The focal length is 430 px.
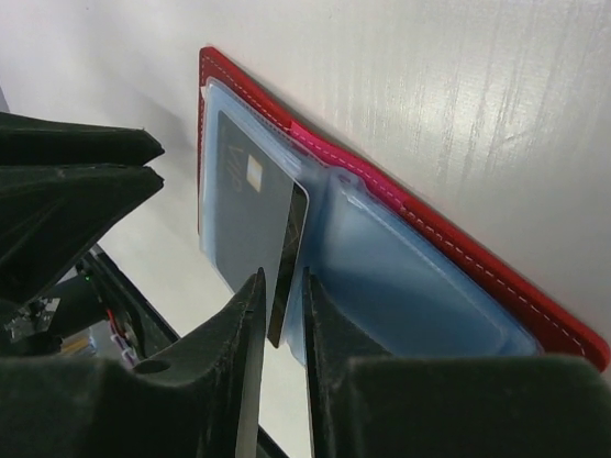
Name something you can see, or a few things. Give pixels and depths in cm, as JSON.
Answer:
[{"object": "dark red card holder", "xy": [475, 271], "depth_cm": 10.6}, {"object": "dark grey credit card", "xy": [250, 213], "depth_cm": 16.0}]

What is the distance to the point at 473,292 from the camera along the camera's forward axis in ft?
0.342

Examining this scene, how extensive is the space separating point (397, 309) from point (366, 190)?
3.5 cm

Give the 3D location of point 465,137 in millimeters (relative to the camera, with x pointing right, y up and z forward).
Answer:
(36, 21, 98)

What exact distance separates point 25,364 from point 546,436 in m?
0.041

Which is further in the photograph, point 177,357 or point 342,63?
point 342,63

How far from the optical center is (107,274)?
0.461 metres

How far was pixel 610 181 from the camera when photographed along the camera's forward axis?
80mm

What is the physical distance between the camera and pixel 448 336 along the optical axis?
0.113 m

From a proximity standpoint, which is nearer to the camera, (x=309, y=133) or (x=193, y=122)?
(x=309, y=133)

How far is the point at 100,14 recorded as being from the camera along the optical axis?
0.738ft

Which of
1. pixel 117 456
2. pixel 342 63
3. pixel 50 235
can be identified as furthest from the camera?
pixel 50 235

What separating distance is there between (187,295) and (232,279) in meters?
0.113

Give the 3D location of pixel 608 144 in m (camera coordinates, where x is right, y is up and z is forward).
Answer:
(0.055, 0.015, 0.078)

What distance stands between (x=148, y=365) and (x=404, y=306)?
0.072 m

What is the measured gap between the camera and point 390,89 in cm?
10.8

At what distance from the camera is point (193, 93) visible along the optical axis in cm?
18.3

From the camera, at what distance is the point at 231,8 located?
0.468 feet
